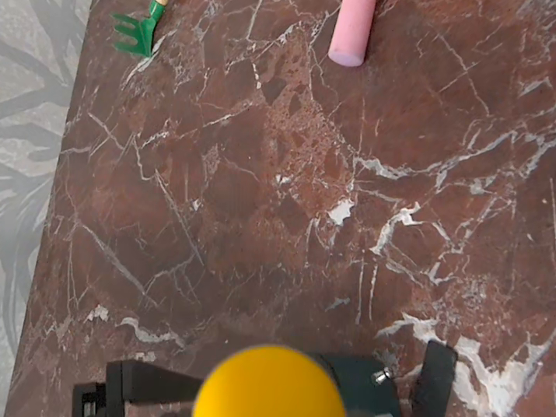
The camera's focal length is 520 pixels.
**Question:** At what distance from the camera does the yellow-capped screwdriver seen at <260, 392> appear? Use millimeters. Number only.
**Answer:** 74

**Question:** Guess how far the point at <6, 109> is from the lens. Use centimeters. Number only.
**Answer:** 78.0

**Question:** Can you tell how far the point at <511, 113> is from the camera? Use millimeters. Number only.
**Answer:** 292

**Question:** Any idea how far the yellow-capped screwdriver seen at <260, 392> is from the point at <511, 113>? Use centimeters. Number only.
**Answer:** 26.5

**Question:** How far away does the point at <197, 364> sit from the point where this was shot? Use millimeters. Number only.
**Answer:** 452

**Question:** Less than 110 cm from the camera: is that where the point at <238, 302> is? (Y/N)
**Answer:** Y

